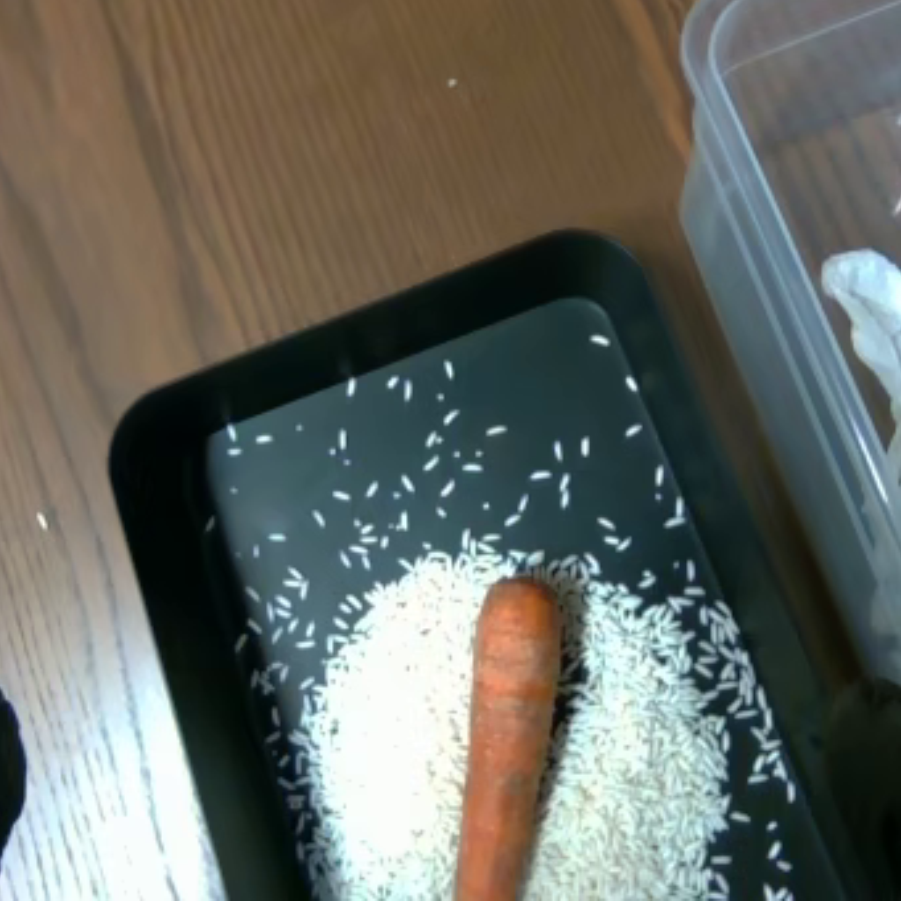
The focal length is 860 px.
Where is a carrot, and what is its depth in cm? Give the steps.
Location: (519, 640)
Edges: (470, 737), (547, 744)
Size in the image = √((547 - 470)² + (744 - 737)²) = 77 px
Actual size ≈ 2.4 cm
Distance = focal length × actual size / size in the image = 860 × 2.4 / 77 = 26.8 cm
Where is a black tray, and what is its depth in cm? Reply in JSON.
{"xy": [505, 318], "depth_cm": 31.0}
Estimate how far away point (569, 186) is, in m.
0.32
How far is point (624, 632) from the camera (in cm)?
28.8
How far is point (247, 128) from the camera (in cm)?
34.2
